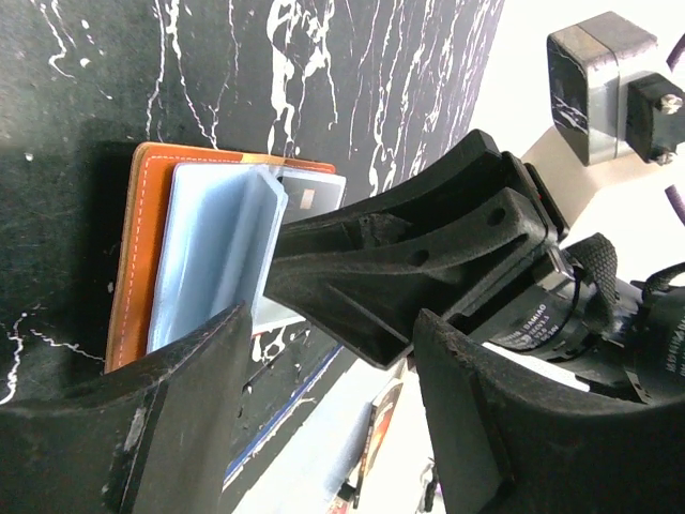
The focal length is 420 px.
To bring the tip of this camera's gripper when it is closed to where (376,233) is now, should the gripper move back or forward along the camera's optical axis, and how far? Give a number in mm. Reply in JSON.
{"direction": "forward", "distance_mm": 51}

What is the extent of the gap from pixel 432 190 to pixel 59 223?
0.466 feet

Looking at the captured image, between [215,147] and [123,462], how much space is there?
132 millimetres

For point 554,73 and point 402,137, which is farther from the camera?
point 402,137

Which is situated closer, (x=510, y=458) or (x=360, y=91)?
(x=510, y=458)

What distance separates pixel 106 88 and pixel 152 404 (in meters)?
0.095

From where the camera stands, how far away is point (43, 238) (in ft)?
0.390

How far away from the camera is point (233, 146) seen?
0.179 m

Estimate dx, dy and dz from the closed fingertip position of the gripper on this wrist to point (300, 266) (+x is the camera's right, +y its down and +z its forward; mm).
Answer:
(-13, -16, 33)

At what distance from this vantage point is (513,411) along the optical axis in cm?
6.6

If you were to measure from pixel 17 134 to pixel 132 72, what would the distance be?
3.8cm

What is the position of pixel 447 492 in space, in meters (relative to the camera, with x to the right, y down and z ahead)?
(0.028, 0.057, 0.102)

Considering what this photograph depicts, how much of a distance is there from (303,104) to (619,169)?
14.4cm

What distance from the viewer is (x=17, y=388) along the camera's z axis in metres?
0.128

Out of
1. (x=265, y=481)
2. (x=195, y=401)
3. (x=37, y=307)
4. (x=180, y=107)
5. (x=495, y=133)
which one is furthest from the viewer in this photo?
(x=495, y=133)

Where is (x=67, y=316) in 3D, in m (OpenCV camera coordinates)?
(-0.087, 0.018, 0.135)

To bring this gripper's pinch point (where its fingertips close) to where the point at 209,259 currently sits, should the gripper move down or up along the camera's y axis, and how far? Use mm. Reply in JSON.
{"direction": "up", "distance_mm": 19}

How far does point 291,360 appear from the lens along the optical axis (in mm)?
328

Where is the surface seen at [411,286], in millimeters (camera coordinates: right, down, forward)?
(33, 11, 181)

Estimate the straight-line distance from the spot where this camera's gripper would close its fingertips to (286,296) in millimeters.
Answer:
50

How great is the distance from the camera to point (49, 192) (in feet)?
0.380

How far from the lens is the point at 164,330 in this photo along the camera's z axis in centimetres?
14.7

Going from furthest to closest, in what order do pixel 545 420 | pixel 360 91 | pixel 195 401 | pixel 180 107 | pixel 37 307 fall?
pixel 360 91 → pixel 180 107 → pixel 37 307 → pixel 195 401 → pixel 545 420

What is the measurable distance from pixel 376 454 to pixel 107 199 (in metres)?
0.866

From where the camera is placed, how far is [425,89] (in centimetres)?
38.8

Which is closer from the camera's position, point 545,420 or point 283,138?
point 545,420

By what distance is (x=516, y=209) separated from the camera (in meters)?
0.146
